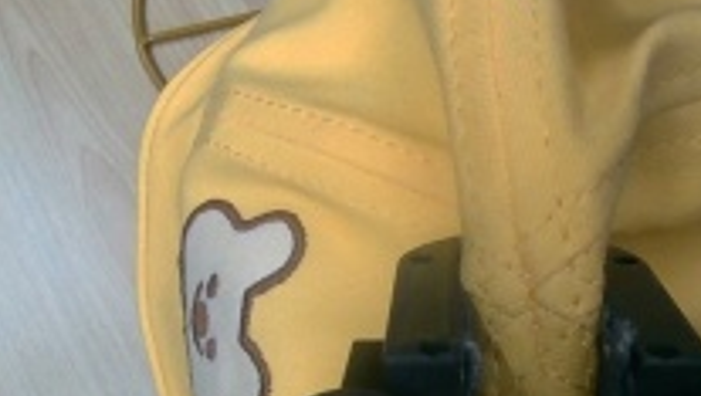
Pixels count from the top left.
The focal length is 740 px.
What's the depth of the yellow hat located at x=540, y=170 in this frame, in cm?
Depth: 8.6 cm.
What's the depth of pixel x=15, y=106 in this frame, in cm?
Depth: 40.0 cm.
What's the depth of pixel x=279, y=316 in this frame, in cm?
Depth: 12.1 cm.
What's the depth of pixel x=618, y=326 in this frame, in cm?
Depth: 8.0 cm.
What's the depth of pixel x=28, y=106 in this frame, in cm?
Depth: 40.0 cm.
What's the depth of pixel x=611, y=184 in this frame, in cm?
Depth: 8.8 cm.
